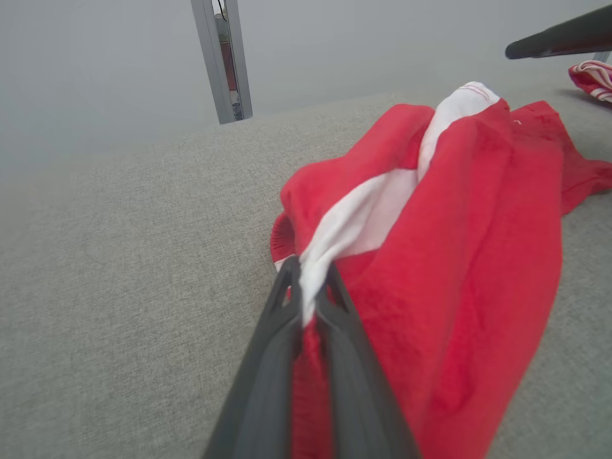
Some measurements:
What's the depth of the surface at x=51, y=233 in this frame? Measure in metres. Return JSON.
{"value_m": 0.208}
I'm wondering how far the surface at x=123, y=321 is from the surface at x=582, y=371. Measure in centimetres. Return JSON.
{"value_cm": 22.0}
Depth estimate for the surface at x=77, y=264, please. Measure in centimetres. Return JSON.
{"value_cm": 18.4}
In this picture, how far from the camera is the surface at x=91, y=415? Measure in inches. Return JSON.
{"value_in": 4.8}
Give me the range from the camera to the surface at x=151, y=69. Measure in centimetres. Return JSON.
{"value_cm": 50.8}
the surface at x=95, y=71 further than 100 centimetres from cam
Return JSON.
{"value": false}
